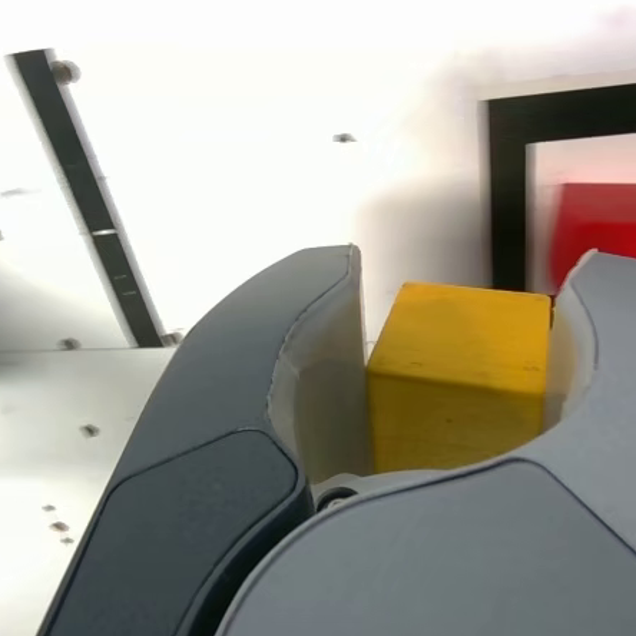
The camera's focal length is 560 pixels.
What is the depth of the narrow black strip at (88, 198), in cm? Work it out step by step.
Actual span ≈ 14.8 cm
Edge pixels: (30, 52), (148, 345)
Span in the image = √((148 - 30)² + (345 - 52)²) = 316 px
Depth = focal length · actual span / span in the image = 560 · 14.8 / 316 = 26.2 cm
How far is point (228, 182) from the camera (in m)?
0.246
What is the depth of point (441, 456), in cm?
12.9
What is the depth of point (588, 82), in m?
0.205
